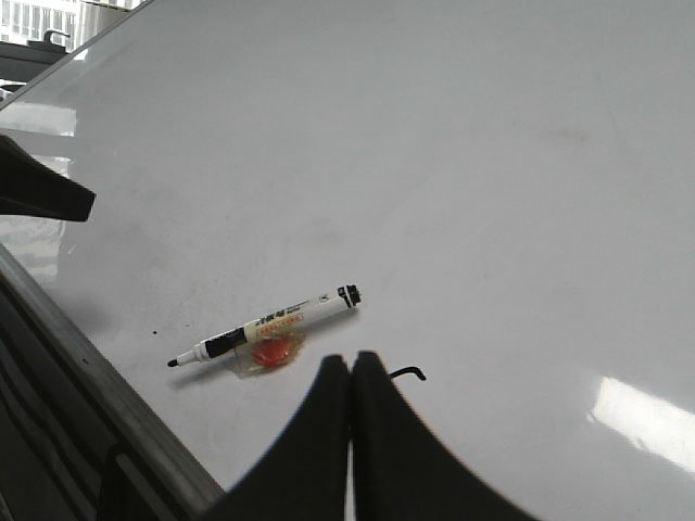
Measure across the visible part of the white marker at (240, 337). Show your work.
True size ≈ 14.7 cm
Endpoints: (168, 365), (359, 293)
Size in pixels = sqrt((359 - 168)^2 + (365 - 293)^2) = 204 px
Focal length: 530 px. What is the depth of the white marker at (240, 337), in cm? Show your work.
Distance = focal length * true size / size in pixels = 530 * 14.7 / 204 = 38.2 cm
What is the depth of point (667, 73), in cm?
41.8
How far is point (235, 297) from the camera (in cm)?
41.5
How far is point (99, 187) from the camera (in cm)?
57.7
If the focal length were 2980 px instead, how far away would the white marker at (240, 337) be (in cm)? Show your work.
Distance = focal length * true size / size in pixels = 2980 * 14.7 / 204 = 214.7 cm
